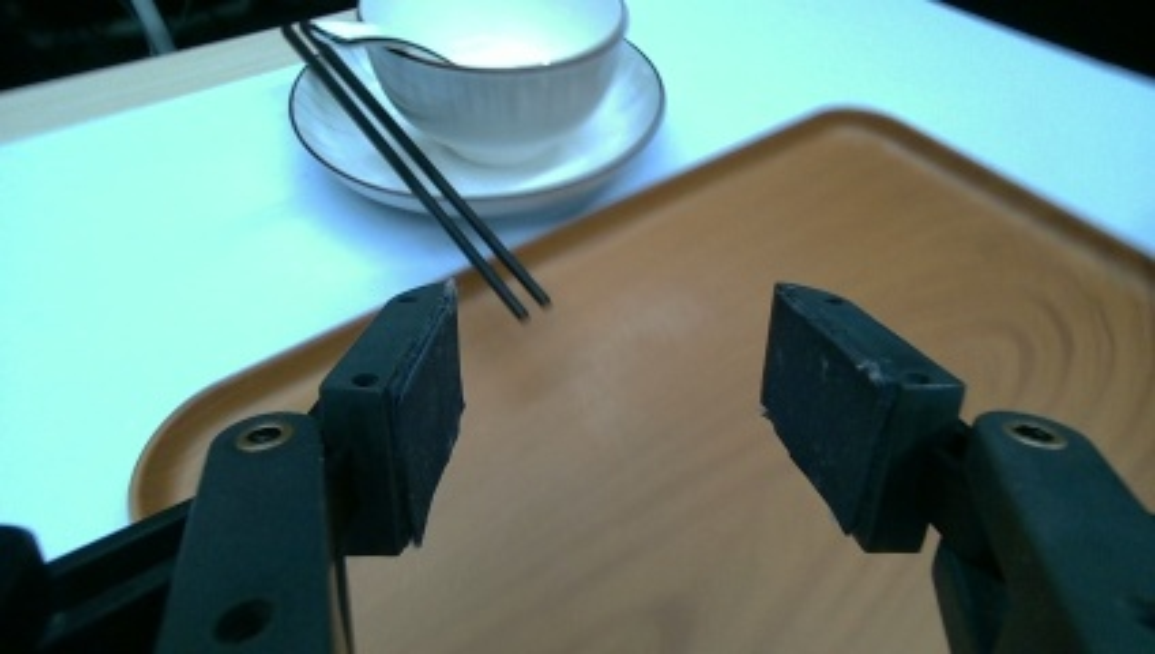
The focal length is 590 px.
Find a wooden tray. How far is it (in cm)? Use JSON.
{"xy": [636, 535], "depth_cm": 17.4}
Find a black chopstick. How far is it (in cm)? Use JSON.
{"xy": [322, 61], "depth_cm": 27.5}
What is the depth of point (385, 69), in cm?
23.3
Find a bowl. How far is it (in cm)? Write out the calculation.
Location: (499, 102)
Opposite edges: (380, 83), (608, 83)
Span in the image = 608 - 380 = 228 px
True span: about 9.4 cm
Depth = focal length * true span / span in the image = 590 * 9.4 / 228 = 24.3 cm
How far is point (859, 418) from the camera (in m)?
0.080
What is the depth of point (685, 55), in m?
0.375
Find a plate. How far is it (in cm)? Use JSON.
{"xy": [527, 194], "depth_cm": 23.9}
